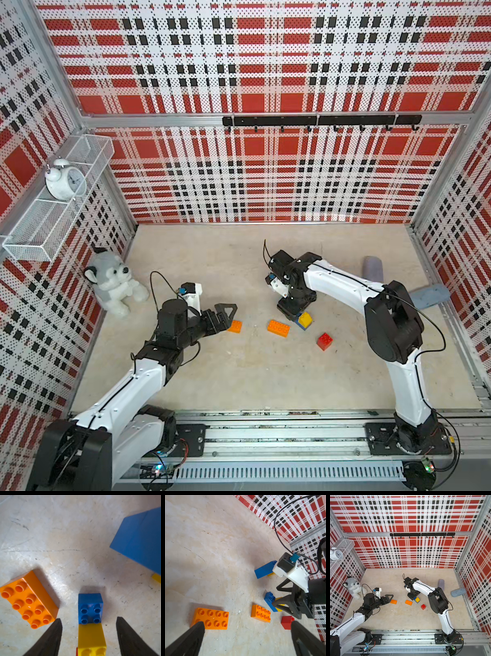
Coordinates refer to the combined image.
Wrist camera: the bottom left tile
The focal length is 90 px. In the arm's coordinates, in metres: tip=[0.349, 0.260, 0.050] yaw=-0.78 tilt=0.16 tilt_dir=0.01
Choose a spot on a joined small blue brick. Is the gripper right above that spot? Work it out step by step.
Joined small blue brick: pixel (90, 607)
Going straight down, the gripper lands at: (87, 611)
Error right in the picture ≈ 0.004 m
Error up in the picture ≈ 0.004 m
Picture right, in the arm's axes = (cos(yaw), sin(yaw)) = (cos(-0.78), sin(-0.78)) = (0.711, -0.703)
Picture up, in the arm's axes = (-sin(yaw), cos(yaw)) = (0.703, 0.711)
Move = error right · picture right + error up · picture up = 0.004 · (0.711, -0.703) + 0.004 · (0.703, 0.711) = (0.006, 0.000) m
Target = tip + move = (0.349, 0.260) + (0.006, 0.000) = (0.355, 0.260) m
Distance to move = √(0.006² + 0.000²) = 0.006 m
Lined up (within 0.02 m)? 0.006 < 0.02, so yes
